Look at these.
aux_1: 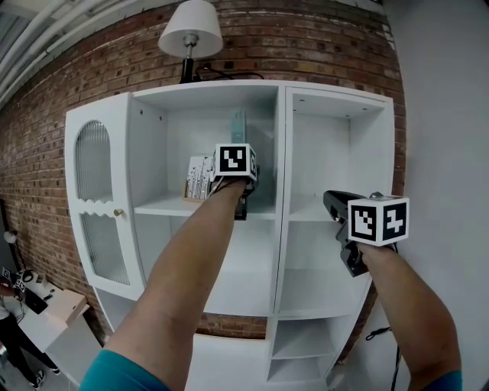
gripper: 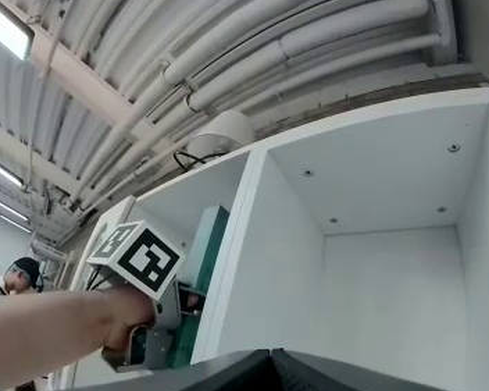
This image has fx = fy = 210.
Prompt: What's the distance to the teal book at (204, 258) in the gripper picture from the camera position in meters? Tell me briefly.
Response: The depth is 0.293 m.

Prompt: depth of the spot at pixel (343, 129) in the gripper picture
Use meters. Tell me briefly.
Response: Roughly 0.218 m.

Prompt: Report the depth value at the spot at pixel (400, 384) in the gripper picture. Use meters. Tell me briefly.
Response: I'd estimate 0.040 m.

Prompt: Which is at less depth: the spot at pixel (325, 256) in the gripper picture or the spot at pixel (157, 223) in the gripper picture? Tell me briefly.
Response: The spot at pixel (325, 256) in the gripper picture is nearer the lens.

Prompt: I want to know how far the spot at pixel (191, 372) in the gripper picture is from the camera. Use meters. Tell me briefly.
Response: That's 0.066 m.

